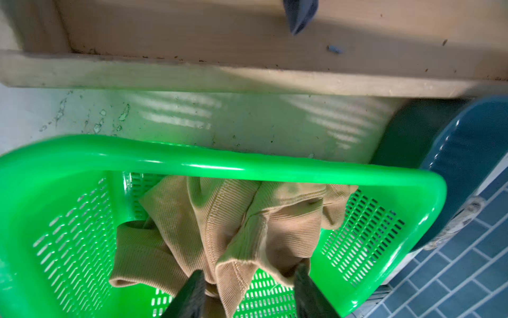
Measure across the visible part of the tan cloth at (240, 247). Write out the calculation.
Real span ≈ 18.5 cm
Edges: (117, 241), (312, 252)
Span in the image = √((312 − 117)² + (252 − 241)²) = 195 px
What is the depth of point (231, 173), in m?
0.11
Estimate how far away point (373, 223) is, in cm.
24.9
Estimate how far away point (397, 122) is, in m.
0.23
